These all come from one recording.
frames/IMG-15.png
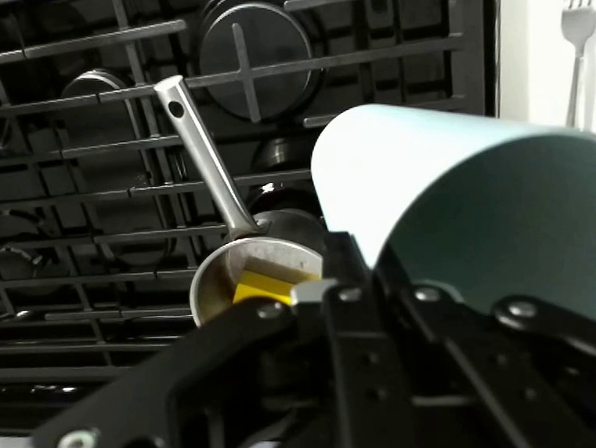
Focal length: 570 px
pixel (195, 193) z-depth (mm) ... 599
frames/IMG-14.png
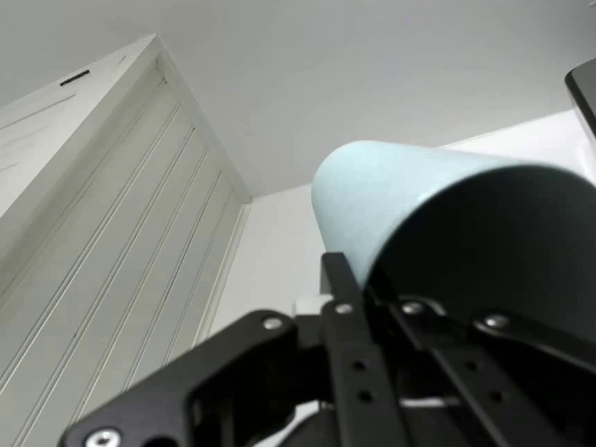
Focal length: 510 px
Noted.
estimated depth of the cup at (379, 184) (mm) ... 171
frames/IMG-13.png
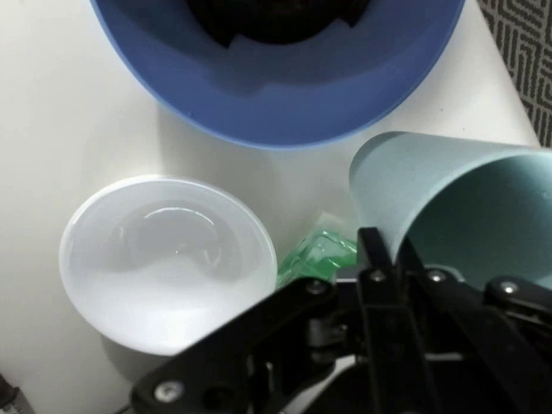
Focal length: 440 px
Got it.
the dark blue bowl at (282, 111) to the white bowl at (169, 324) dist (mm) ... 177
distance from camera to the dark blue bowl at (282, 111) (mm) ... 251
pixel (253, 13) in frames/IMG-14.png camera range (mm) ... 794
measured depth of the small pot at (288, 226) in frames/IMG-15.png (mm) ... 530
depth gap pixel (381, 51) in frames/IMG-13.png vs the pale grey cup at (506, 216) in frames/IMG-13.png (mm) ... 46
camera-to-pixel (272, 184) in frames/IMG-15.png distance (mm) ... 594
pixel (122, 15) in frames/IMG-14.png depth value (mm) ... 814
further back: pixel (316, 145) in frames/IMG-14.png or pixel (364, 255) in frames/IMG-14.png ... pixel (316, 145) in frames/IMG-14.png
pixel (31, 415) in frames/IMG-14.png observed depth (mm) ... 460
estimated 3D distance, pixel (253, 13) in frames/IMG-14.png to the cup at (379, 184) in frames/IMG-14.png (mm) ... 706
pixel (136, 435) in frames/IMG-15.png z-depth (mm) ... 87
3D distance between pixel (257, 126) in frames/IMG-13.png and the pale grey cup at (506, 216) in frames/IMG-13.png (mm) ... 131
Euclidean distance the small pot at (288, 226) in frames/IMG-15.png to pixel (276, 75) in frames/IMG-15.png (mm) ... 141
